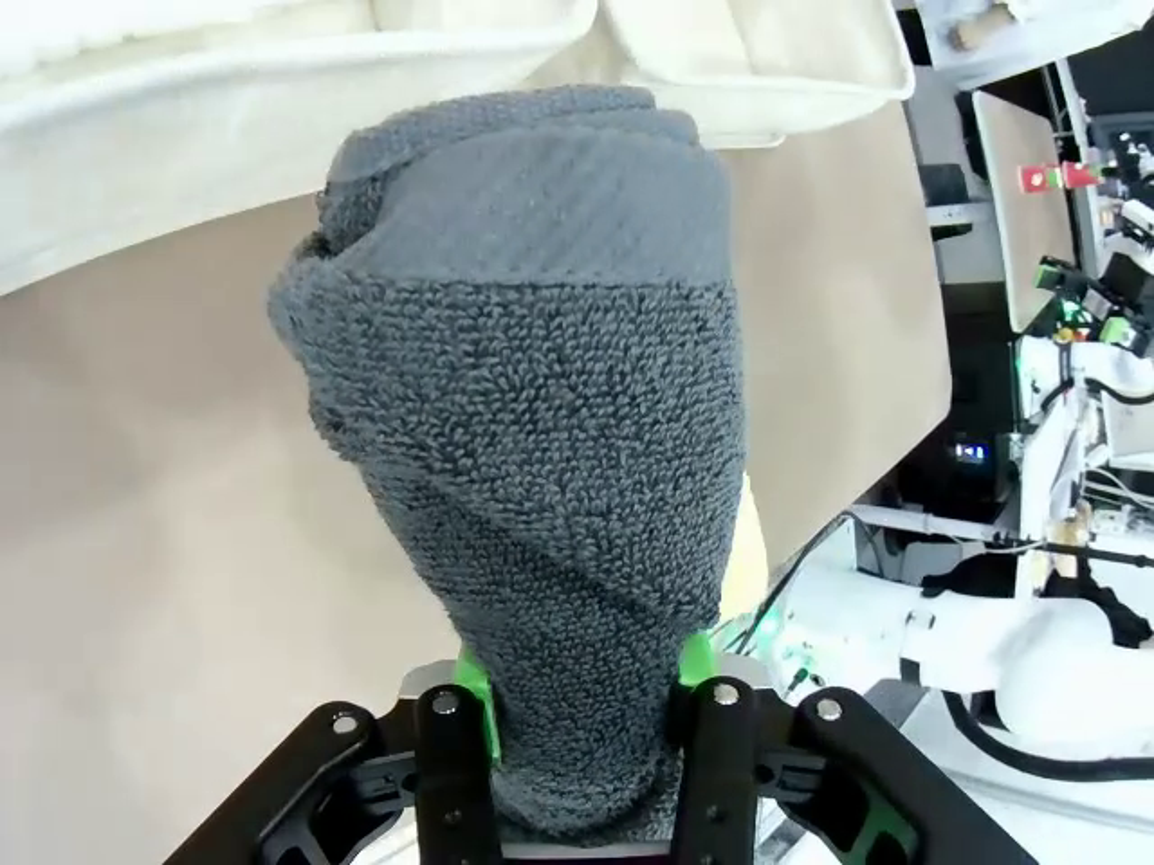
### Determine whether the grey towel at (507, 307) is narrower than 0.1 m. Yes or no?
Yes.

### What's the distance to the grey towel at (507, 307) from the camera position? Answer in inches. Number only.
3.1

